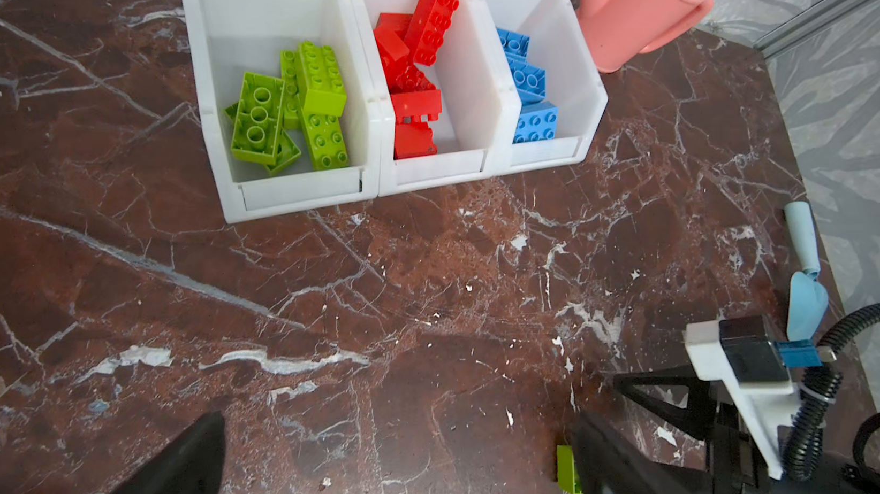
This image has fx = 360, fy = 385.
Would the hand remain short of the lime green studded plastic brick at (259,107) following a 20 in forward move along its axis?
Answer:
No.
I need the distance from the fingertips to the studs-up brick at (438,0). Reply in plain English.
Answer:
About 13.2 in straight-line.
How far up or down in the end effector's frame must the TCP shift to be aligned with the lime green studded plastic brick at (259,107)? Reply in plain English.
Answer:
Shift 1.5 in up.
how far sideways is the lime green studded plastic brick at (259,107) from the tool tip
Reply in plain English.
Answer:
4.2 in left, more or less.
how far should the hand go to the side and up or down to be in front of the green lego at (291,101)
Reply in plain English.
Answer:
Correction is 3.5 in left and 1.6 in up.
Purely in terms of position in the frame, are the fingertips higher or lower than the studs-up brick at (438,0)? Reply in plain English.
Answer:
In the frame, the fingertips appear lower than the studs-up brick at (438,0).
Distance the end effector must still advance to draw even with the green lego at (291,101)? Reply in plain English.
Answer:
Around 10.4 in to go.
